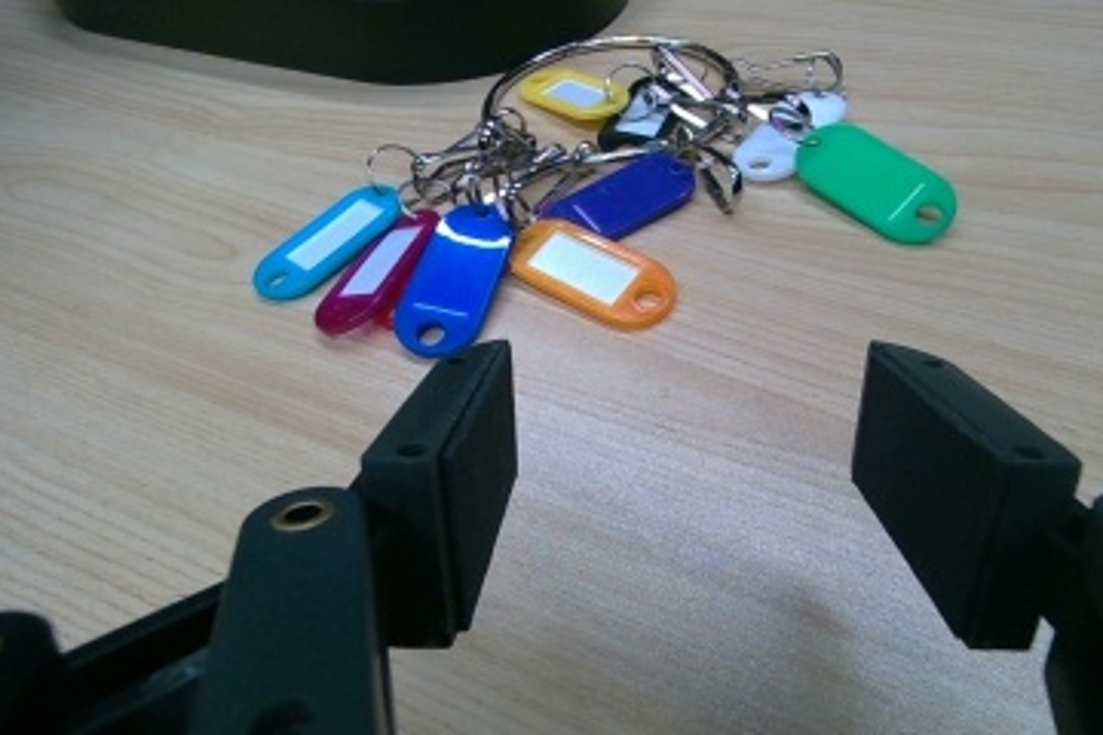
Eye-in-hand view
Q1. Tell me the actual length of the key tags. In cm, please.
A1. Roughly 3.7 centimeters at its longest.

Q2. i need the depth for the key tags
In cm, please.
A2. 18.7 centimeters from the camera.

